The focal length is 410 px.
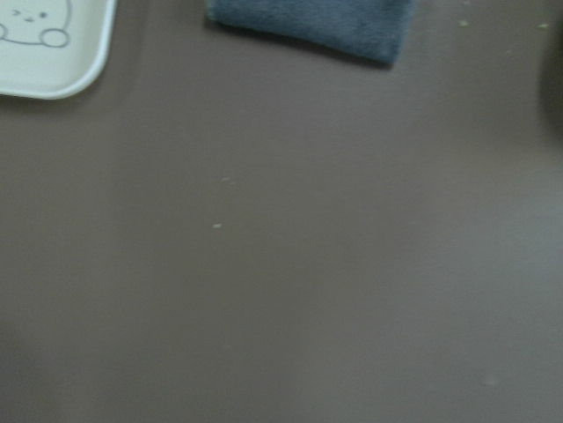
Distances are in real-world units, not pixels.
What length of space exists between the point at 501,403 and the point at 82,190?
285 millimetres

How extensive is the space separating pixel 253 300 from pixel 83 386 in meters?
0.12

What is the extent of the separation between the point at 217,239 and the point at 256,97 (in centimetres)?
9.2

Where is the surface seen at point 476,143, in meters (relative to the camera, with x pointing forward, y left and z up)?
(0.251, -0.120, 0.041)

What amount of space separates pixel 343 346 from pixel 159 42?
0.22 m

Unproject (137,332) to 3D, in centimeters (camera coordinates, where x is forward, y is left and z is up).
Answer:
(24.8, 8.8, -7.4)

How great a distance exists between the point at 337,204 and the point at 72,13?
208 millimetres

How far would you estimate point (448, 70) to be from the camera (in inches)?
10.01

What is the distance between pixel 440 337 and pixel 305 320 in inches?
3.19

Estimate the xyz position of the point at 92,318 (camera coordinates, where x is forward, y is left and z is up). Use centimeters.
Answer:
(24.9, 11.6, -6.6)

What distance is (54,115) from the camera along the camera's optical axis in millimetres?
257

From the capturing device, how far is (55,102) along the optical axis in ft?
0.84

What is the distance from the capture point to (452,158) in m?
0.25

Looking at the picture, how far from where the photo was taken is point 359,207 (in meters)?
0.25

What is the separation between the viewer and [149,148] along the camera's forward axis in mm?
254

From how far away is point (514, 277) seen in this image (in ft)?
0.81

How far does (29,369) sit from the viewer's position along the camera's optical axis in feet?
0.81

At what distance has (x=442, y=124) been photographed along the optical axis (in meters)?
0.25
